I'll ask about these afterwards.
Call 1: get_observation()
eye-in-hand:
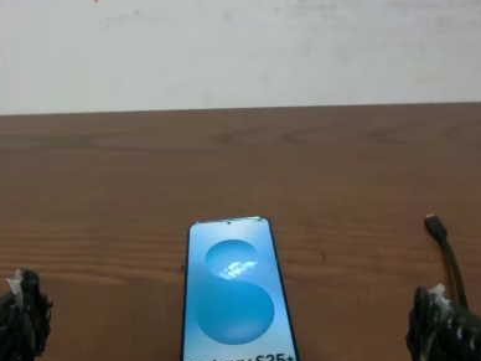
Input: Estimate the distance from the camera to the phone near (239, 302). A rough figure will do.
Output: Approximately 12 inches.
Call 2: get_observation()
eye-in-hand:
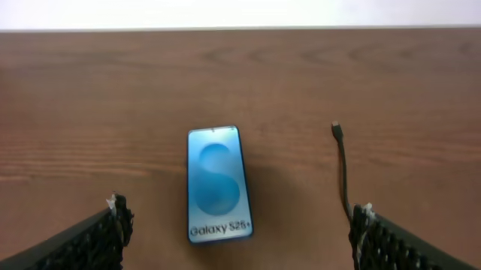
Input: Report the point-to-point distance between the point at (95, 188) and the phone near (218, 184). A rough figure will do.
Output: My estimate is 6 inches.
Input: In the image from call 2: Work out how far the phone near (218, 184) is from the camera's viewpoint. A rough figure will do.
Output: Looks like 12 inches.
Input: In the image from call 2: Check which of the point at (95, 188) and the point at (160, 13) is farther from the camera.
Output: The point at (160, 13) is farther.
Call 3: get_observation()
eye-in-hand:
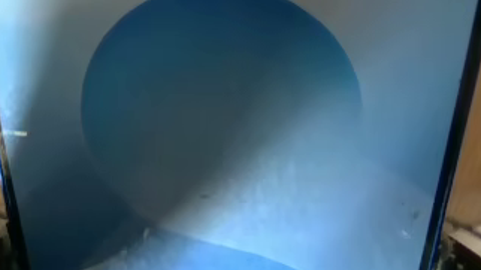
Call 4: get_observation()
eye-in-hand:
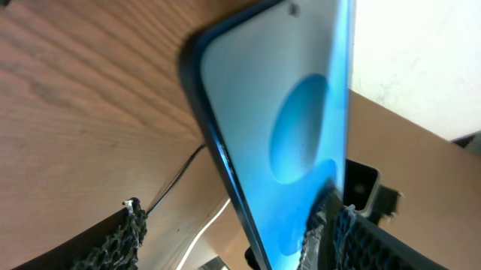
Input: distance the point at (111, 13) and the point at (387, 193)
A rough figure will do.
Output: About 10 inches apart.
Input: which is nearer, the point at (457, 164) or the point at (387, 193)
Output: The point at (387, 193).
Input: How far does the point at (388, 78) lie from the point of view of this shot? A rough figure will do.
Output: That's 25 inches.
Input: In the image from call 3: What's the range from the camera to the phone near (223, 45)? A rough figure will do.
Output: 3 inches from the camera.
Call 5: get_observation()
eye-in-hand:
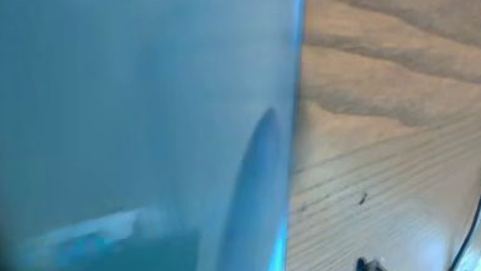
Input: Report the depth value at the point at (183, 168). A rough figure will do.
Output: Close to 3 inches.
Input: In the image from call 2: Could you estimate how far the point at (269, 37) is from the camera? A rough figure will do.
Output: Roughly 20 inches.
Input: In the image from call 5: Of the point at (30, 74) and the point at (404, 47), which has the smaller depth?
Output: Should be the point at (30, 74).
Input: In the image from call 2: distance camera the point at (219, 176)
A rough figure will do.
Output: The depth is 12 inches.
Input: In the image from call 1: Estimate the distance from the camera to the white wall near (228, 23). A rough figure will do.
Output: 22 inches, roughly.
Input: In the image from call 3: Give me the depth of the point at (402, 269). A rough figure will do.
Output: Around 3 inches.
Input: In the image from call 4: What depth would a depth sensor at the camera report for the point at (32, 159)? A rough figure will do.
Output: Roughly 7 inches from the viewpoint.
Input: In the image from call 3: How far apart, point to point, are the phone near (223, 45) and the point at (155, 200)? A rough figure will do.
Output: Approximately 1 inch.
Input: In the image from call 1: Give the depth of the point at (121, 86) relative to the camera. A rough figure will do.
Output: Approximately 24 inches.
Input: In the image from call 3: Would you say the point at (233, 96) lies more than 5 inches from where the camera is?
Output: Nope
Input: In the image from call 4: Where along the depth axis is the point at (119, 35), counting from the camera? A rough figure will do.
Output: Around 7 inches.
